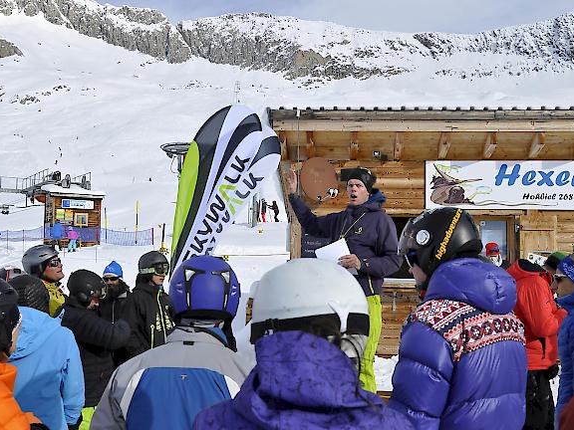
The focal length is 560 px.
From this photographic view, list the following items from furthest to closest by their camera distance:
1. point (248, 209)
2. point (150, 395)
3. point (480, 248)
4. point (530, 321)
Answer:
point (248, 209), point (530, 321), point (480, 248), point (150, 395)

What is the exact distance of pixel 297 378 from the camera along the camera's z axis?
124cm

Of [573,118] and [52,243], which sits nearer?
[573,118]

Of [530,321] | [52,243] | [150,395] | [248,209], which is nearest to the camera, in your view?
[150,395]

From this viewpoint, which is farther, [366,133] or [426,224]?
[366,133]

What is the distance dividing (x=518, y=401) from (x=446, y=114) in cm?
724

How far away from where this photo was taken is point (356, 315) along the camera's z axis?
1.55m

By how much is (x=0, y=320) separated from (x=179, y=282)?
2.36ft

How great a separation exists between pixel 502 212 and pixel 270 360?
9.35 m

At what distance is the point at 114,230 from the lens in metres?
35.6

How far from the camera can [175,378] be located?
2.16 meters

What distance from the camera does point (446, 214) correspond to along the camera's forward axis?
252cm

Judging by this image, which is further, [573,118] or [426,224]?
[573,118]

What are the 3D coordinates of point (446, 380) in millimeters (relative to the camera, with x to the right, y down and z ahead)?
(602, 625, 2125)

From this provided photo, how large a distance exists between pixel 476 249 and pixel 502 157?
7977 mm

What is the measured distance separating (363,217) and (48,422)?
106 inches

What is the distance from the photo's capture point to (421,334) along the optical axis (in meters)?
2.16

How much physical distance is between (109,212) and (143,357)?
41204mm

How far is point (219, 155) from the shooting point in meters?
4.80

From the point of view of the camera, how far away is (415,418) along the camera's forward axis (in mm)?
2086

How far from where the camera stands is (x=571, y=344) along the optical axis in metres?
3.27

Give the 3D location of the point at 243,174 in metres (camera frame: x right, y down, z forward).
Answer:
(-0.37, -0.35, 4.81)

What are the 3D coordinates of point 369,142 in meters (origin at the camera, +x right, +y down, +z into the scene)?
(1.40, -1.23, 9.61)
